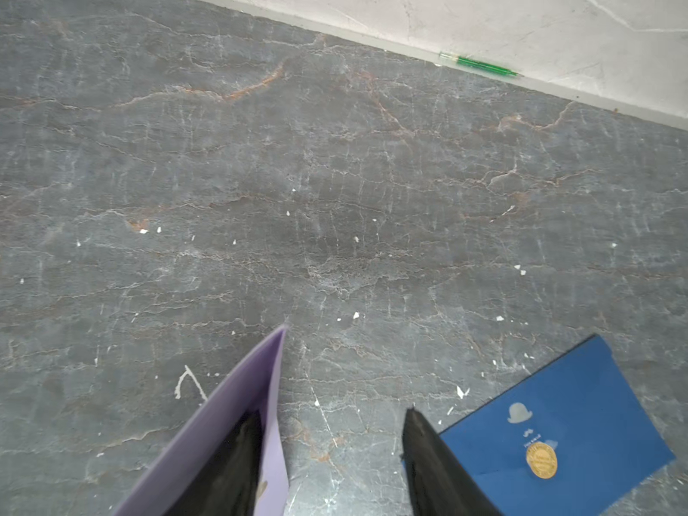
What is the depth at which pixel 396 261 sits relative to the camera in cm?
28.2

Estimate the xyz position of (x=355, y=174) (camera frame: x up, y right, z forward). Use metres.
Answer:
(0.081, 0.012, 0.300)

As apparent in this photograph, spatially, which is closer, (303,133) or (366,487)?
(366,487)

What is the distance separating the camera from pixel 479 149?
0.322 meters

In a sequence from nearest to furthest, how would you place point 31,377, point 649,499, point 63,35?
point 31,377 → point 649,499 → point 63,35

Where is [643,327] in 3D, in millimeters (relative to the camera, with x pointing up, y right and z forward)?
(-63, 294, 291)

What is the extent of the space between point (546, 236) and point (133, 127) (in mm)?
437

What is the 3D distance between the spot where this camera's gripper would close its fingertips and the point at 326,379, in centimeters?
16.3

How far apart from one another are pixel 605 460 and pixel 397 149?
0.326 meters

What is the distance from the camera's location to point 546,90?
0.357 meters

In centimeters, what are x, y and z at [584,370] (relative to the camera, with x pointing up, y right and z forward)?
(-9.7, 22.3, 27.3)

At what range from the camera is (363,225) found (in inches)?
11.32

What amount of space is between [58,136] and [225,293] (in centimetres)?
22.8

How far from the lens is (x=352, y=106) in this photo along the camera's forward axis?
0.320 m

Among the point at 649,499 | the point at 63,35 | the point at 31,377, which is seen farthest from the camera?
the point at 63,35

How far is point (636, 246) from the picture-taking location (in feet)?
1.023

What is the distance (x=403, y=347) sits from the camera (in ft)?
0.862

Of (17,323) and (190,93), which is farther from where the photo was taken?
(190,93)

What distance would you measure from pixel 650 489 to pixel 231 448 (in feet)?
1.219

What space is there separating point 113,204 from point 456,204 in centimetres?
33.6

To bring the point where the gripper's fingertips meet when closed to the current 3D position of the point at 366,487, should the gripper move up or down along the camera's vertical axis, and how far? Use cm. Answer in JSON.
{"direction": "down", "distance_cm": 12.2}

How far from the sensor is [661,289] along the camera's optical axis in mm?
303

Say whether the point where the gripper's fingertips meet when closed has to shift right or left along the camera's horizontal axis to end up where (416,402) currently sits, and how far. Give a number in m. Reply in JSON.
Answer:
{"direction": "right", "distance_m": 0.065}

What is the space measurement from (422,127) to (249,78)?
0.198 metres

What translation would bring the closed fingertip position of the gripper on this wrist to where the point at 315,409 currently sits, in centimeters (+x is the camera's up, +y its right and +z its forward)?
(-6.9, -2.3, 14.8)

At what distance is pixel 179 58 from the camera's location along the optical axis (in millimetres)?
314

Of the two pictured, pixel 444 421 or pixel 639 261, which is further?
pixel 639 261
